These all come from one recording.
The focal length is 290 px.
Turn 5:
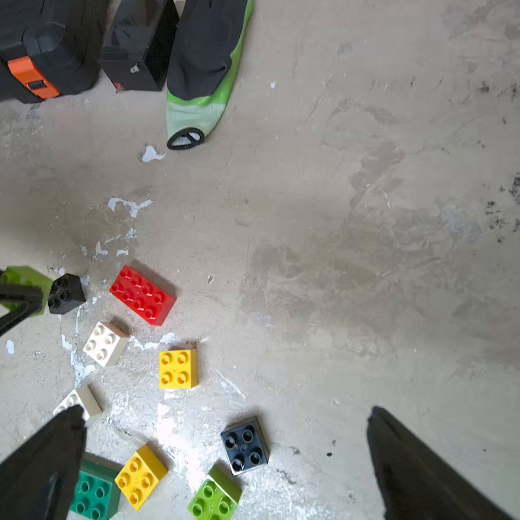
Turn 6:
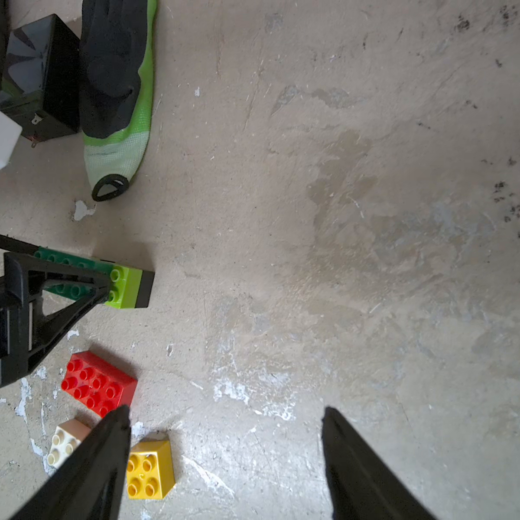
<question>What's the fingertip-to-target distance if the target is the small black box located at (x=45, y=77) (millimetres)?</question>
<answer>335 mm</answer>
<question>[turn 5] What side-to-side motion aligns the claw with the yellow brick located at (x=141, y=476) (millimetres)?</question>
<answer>left: 70 mm</answer>
